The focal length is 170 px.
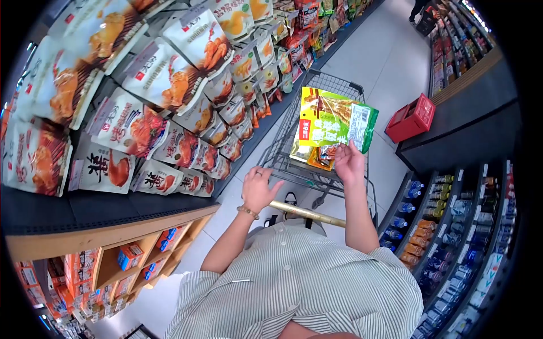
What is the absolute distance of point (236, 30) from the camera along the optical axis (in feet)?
1.657

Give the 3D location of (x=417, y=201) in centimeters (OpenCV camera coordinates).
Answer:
(139.4, 27.6, 106.4)

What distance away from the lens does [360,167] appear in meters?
0.426

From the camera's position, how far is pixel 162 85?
39.7 cm

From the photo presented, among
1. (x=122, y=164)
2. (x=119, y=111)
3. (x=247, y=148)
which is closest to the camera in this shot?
(x=119, y=111)

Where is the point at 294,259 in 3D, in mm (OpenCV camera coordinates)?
(70, 191, 333)

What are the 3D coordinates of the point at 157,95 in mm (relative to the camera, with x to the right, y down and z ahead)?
(-307, -222, 413)

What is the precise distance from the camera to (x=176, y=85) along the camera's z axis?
1.418ft

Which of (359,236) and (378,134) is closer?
(359,236)

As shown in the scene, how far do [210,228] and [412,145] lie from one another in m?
2.171

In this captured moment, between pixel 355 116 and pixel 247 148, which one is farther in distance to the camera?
pixel 247 148

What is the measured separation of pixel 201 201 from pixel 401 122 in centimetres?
198.7

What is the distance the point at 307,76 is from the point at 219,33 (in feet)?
2.123

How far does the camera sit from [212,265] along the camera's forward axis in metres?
0.393

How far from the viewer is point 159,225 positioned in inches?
26.16

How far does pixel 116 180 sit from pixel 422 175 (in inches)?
83.66

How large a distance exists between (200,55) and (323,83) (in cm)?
82.2

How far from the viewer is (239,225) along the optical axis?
0.476 meters

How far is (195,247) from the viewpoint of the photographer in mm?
1596

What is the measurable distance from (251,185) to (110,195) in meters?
0.593

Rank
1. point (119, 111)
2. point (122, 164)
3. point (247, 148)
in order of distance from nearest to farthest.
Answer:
point (119, 111), point (122, 164), point (247, 148)

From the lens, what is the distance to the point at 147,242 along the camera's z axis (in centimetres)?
67.2
